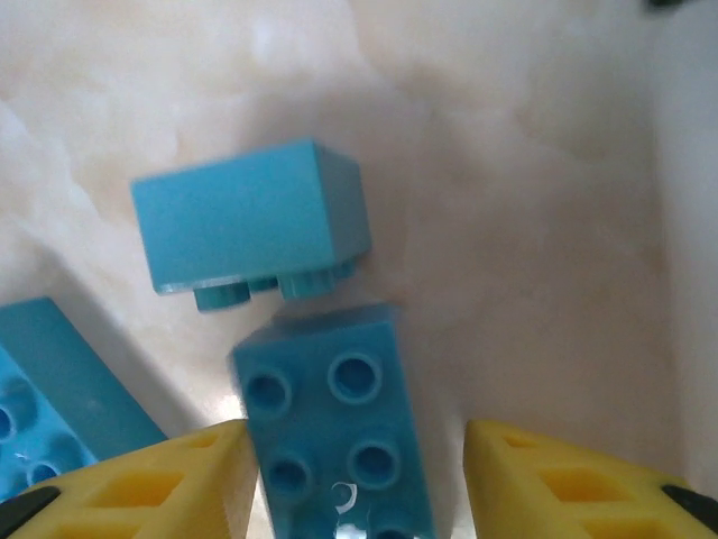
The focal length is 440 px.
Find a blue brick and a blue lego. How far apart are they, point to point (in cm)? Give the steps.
Blue brick: pixel (68, 416), depth ≈ 9.7 cm
Blue lego: pixel (330, 421), depth ≈ 8.1 cm
Gap across the image ≈ 6.0 cm
Depth gap = 9.7 - 8.1 = 1.6 cm
Distance = sqrt(gap across the image^2 + depth gap^2) = sqrt(6.0^2 + 1.6^2) = 6.2 cm
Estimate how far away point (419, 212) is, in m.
0.093
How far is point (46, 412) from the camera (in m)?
0.096
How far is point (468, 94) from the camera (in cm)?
8.8
